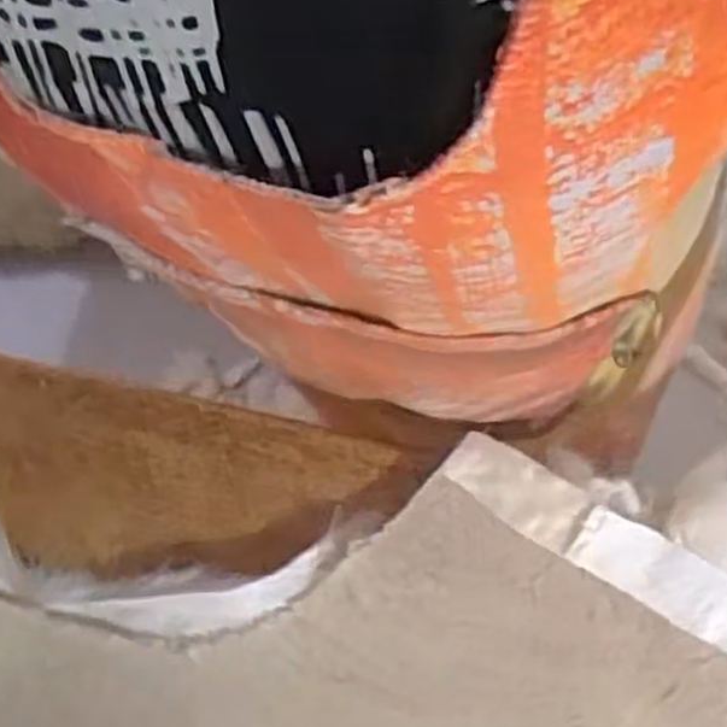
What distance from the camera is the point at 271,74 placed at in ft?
0.81

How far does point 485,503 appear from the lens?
43.4 cm

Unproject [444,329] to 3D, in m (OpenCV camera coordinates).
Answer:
(0.030, -0.010, 0.327)

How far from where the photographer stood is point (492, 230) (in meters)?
0.25

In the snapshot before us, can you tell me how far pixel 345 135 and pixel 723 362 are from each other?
1281 millimetres

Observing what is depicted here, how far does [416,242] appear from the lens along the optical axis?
261mm

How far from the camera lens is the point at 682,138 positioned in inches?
9.31

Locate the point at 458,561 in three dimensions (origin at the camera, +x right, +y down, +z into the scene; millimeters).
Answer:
(46, 95, 429)

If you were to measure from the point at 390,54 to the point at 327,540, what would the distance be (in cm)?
26.3

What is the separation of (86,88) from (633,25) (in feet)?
0.45

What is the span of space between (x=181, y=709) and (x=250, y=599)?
5.9 centimetres

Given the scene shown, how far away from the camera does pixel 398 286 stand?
0.942ft

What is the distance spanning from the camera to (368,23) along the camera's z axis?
0.23m

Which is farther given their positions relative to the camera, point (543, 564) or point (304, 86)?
point (543, 564)

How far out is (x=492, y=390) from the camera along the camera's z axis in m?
0.41

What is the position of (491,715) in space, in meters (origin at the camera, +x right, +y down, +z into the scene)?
(0.059, 0.164, 0.406)

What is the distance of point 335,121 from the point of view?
0.25m

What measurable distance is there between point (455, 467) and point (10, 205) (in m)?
1.33

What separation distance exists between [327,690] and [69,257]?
4.780ft
